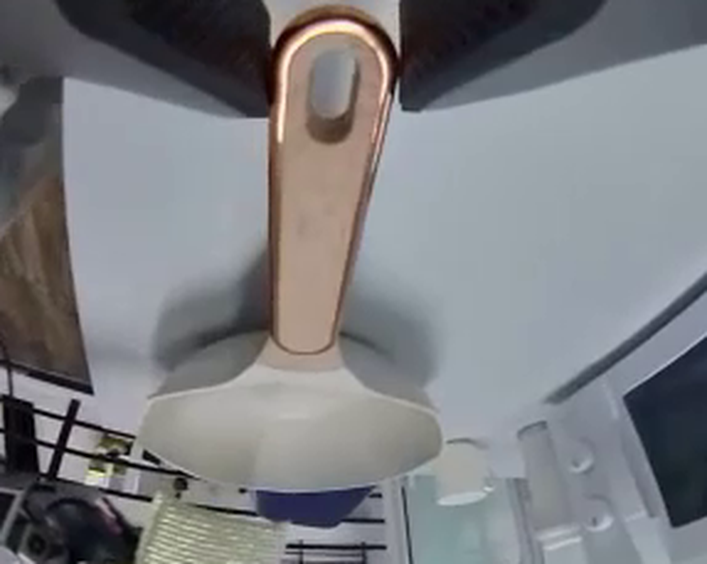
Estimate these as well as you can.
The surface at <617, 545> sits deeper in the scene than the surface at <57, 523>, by 94 mm.
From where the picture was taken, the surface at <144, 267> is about 293 mm away.
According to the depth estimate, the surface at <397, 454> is 444 mm from the camera.
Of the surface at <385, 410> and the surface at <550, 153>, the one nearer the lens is the surface at <550, 153>.
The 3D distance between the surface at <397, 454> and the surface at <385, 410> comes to 60 mm.
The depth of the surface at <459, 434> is 595 mm.
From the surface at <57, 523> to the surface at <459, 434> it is 570 mm.
